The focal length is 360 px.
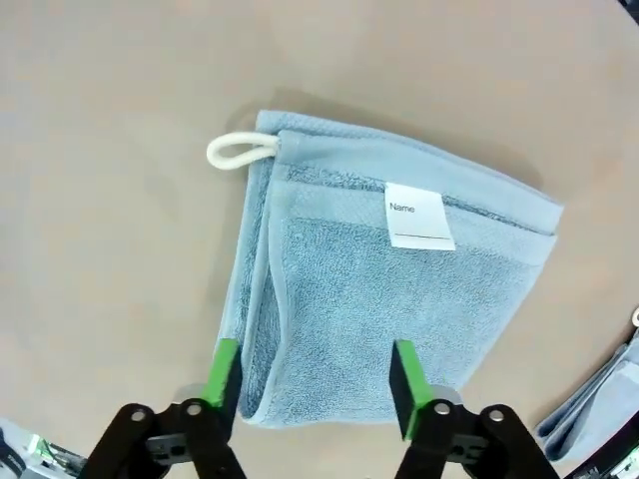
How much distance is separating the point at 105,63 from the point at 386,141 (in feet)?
0.474

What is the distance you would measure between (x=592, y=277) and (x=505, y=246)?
0.380 ft

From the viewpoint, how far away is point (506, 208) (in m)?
0.181

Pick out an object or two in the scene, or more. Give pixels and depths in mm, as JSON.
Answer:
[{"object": "white name label", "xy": [420, 214], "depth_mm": 171}]

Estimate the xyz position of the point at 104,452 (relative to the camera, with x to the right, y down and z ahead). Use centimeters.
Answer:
(-5.5, 5.2, 6.9)

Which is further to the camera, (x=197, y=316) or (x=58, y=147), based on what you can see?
(x=197, y=316)

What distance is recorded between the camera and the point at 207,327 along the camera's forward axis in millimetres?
222

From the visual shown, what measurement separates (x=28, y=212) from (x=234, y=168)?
144 mm

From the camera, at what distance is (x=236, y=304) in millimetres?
204

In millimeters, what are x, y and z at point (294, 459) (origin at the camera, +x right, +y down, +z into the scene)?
(-27, 207, 311)

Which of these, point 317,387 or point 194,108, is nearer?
point 194,108

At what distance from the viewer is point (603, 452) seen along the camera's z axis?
996 millimetres

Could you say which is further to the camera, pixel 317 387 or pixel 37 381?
pixel 37 381

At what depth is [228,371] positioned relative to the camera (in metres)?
0.112

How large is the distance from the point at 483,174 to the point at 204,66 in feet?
0.482

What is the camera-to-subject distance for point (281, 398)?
0.202m

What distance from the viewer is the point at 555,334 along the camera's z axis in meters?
0.251

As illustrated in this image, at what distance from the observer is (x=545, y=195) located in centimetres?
18.6
